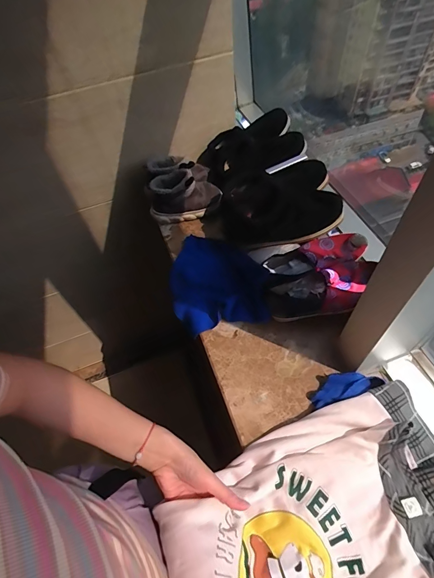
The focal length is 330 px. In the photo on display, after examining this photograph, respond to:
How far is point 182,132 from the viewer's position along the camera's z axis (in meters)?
0.869

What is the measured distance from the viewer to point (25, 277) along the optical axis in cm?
110.0

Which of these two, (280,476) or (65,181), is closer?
(280,476)

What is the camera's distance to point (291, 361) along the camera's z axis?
622mm

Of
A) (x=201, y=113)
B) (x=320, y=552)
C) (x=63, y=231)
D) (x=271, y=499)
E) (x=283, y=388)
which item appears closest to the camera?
(x=320, y=552)

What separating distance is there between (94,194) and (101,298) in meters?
0.447

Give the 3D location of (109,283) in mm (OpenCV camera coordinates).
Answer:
(-382, -21, 1173)

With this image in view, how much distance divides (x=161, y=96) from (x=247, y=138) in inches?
9.78

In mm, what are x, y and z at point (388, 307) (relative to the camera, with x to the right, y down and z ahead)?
(218, 23, 419)

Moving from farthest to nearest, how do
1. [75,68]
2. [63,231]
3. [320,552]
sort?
[63,231] > [75,68] > [320,552]

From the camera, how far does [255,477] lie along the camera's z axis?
19.71 inches

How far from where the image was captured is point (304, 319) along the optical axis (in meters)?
0.639

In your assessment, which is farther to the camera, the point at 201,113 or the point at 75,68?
the point at 201,113

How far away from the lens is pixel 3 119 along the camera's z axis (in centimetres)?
65.8

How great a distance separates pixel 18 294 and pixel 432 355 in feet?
3.981

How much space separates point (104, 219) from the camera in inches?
38.83

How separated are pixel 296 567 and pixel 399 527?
151mm

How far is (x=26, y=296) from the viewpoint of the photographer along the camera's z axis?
115.4 cm

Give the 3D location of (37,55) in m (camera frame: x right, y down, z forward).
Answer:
(-0.332, -0.431, 0.608)

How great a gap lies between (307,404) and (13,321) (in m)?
1.112

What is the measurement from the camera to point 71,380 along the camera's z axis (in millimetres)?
450

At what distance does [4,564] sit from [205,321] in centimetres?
52.1

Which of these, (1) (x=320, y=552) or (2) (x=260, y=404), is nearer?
(1) (x=320, y=552)
